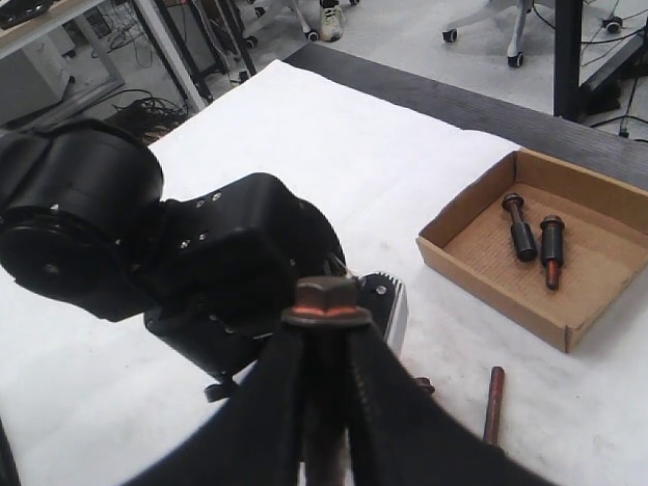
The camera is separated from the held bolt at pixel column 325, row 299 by 10.7 centimetres.
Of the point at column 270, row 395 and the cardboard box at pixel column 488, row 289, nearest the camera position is the point at column 270, row 395.
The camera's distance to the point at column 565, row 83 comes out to 145.9 centimetres.
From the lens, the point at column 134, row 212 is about 23.5 centimetres away.
